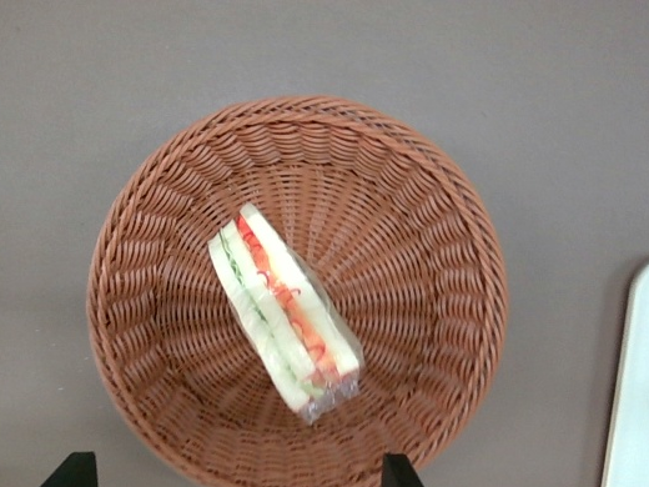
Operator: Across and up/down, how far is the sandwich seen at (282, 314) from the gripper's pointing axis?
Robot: right by 1.5 cm, then up by 2.6 cm
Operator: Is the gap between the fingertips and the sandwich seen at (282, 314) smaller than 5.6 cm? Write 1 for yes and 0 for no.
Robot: 0
